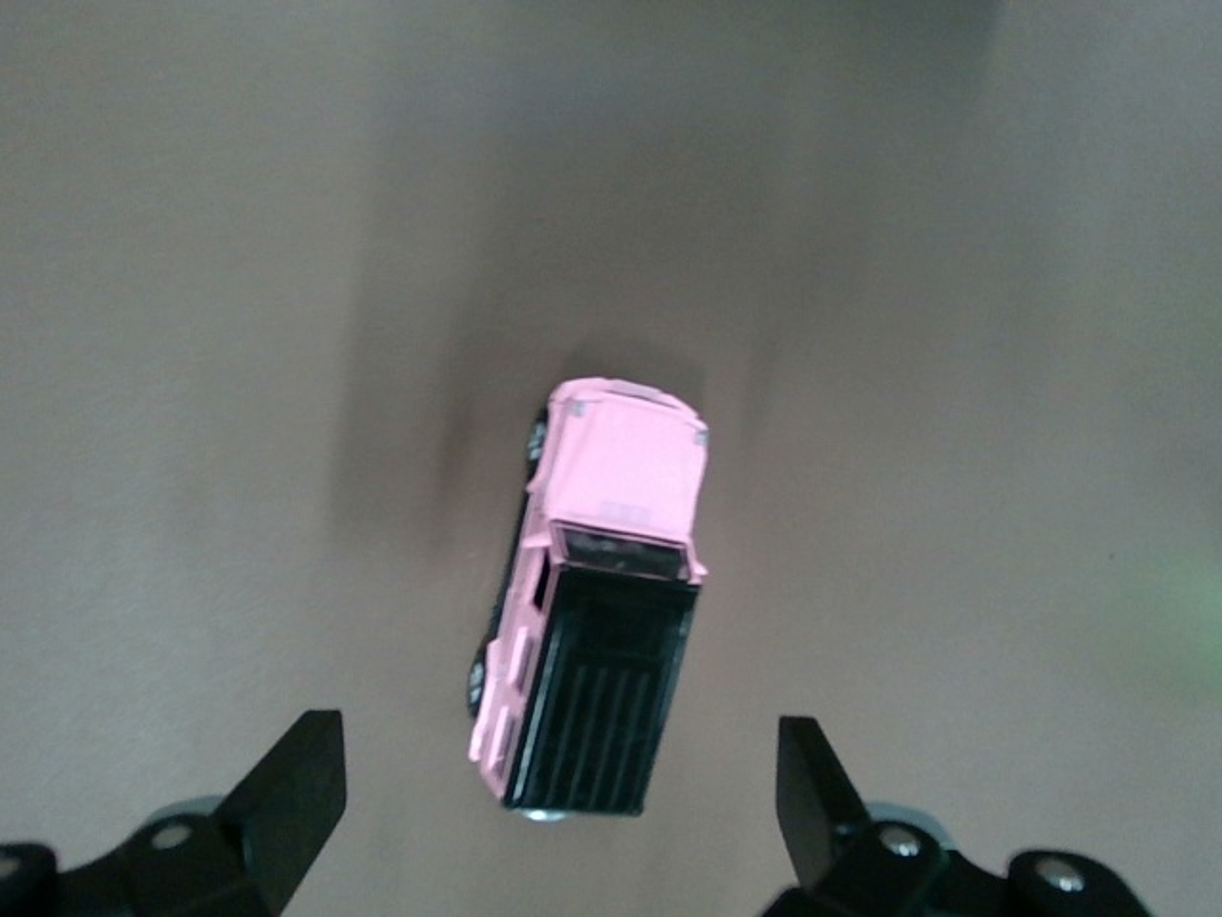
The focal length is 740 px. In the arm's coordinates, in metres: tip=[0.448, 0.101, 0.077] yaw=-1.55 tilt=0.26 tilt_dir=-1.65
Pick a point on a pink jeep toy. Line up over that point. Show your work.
Pink jeep toy: pixel (596, 612)
Spot straight below the gripper: (539, 664)
Gap right in the picture ≈ 0.015 m
Gap up in the picture ≈ 0.014 m
Picture right, in the arm's axes = (cos(yaw), sin(yaw)) = (cos(-1.55), sin(-1.55)) = (0.021, -1.000)
Picture up, in the arm's axes = (-sin(yaw), cos(yaw)) = (1.000, 0.021)
Move = gap right * picture right + gap up * picture up = 0.015 * (0.021, -1.000) + 0.014 * (1.000, 0.021) = (0.014, -0.015) m
Goal = tip + move = (0.448, 0.101) + (0.014, -0.015) = (0.462, 0.086) m
Distance to move = sqrt(0.014^2 + (-0.015)^2) = 0.021 m
Lined up before moving (within 0.02 m)? 0.021 >= 0.02, so no
